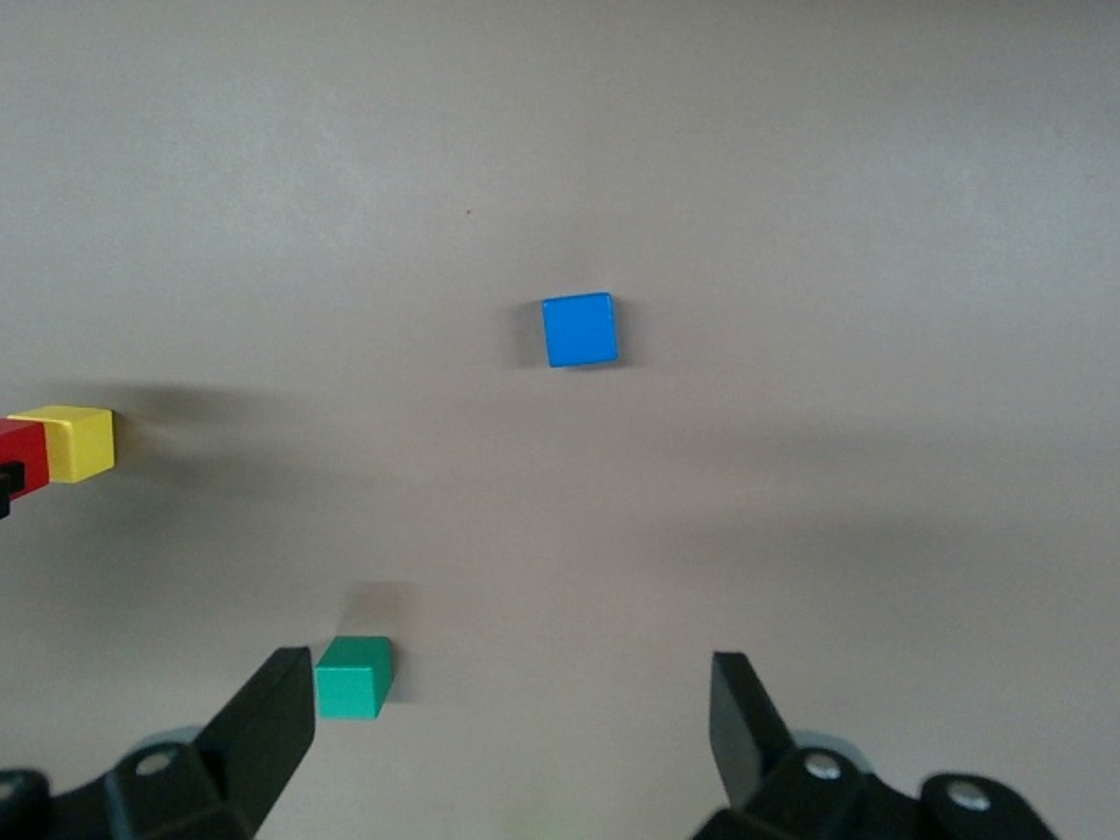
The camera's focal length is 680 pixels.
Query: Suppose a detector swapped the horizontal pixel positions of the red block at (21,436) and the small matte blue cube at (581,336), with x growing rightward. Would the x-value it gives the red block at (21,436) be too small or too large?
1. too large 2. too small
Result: 1.
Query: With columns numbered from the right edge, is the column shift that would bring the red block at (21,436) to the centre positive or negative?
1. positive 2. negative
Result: 2.
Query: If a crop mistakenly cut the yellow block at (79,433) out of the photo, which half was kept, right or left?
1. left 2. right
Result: 2.
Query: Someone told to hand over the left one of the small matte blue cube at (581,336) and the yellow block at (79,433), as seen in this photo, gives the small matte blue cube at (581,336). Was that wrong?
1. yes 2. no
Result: 1.
